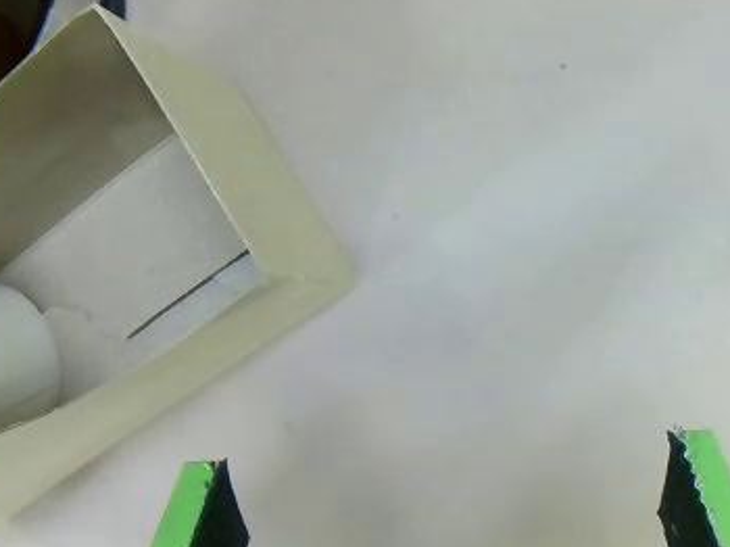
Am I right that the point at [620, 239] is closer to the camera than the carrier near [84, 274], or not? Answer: yep
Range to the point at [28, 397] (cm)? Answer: about 25.1 centimeters
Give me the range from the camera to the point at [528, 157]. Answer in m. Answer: about 0.239 meters
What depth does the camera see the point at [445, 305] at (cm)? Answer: about 24.3 centimeters
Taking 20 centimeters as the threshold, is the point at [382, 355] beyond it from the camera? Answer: yep
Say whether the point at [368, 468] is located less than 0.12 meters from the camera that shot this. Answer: nope
